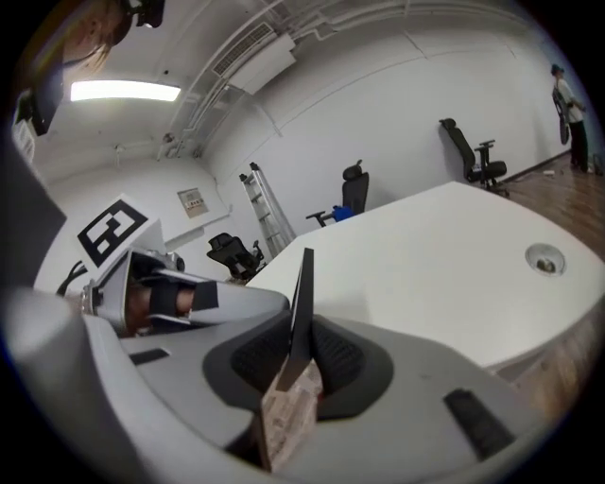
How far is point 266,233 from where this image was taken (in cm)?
256.3

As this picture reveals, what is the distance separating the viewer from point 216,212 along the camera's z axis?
2668 mm

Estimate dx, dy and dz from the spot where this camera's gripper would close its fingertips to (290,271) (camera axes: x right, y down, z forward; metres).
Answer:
(-0.025, 0.049, 0.340)

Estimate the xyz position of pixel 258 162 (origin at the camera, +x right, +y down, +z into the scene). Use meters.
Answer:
(-0.751, -1.386, 2.291)

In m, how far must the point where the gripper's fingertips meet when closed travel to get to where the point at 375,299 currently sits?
0.157

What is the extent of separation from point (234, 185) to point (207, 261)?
5.168 feet

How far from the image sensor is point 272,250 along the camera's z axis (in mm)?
2587

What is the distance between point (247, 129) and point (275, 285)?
2854 mm

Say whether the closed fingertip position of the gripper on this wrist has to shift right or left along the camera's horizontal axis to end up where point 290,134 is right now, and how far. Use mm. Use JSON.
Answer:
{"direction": "left", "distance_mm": 152}

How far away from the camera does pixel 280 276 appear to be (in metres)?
0.451

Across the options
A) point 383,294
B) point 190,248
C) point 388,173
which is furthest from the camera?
point 190,248

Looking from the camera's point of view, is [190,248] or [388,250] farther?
[190,248]

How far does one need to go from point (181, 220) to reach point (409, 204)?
2943mm

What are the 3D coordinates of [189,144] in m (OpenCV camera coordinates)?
(-2.229, -1.923, 2.086)

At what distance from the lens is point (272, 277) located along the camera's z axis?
47.1 centimetres

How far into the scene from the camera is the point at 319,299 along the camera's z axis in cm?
26.5

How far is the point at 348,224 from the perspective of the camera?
0.580m

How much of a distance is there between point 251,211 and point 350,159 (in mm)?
2018

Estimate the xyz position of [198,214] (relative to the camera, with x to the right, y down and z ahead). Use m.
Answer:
(-1.939, -0.489, 2.323)

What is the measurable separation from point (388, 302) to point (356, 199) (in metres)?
1.393

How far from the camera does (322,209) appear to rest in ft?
7.456

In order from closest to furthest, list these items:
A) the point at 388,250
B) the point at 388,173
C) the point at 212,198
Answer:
the point at 388,250, the point at 388,173, the point at 212,198

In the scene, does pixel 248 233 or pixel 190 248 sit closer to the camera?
pixel 190 248

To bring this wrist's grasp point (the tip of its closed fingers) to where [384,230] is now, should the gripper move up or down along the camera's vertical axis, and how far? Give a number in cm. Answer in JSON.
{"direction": "up", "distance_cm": 8.1}

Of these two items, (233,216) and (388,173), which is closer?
(388,173)

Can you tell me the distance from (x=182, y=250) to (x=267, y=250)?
1599mm

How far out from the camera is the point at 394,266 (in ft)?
0.772
